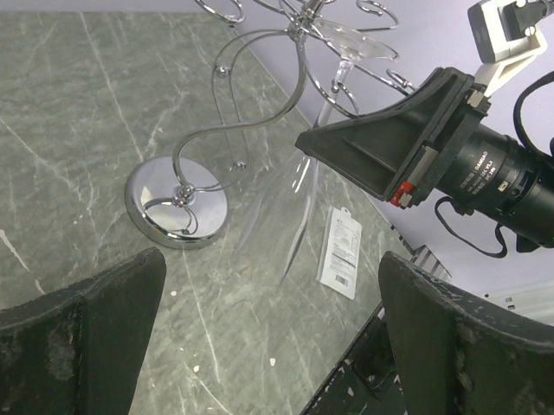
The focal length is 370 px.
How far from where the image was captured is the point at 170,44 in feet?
2.33

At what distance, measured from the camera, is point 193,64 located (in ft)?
2.36

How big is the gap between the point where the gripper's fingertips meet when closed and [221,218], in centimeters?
40.5

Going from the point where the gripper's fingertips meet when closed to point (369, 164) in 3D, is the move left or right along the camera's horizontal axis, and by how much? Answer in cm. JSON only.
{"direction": "right", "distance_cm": 7.1}

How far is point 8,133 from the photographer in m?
0.46

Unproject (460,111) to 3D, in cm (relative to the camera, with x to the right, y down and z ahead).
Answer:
(11.9, -6.3, 24.0)

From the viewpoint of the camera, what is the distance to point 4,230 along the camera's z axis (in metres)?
0.41

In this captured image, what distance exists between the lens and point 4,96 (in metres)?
0.48

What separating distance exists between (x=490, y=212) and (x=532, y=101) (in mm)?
472

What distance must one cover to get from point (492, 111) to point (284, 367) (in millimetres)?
558

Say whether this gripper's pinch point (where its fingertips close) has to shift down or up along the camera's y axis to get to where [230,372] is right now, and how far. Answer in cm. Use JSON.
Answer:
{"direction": "down", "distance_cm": 18.5}

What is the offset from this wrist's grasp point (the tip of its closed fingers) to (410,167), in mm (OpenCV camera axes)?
(97, -47, 111)

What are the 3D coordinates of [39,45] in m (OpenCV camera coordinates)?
(-0.347, -0.237, 0.550)

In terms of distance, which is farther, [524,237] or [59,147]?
[59,147]

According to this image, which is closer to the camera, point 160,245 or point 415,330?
point 415,330

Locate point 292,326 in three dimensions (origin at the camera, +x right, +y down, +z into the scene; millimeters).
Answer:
(22, 172, 539)

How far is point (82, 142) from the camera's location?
50.9 centimetres

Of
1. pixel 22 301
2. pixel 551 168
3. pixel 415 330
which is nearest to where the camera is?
pixel 415 330

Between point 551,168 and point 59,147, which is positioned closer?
point 551,168

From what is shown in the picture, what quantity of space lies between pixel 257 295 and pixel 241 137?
297 mm

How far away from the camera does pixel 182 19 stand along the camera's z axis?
2.524 feet

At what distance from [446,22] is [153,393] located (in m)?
0.72

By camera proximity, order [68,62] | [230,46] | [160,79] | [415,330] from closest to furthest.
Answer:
[415,330]
[68,62]
[160,79]
[230,46]

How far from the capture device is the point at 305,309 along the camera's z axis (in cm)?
56.9

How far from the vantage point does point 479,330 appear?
0.07 meters

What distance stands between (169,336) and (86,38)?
489 mm

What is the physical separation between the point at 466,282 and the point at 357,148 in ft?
2.22
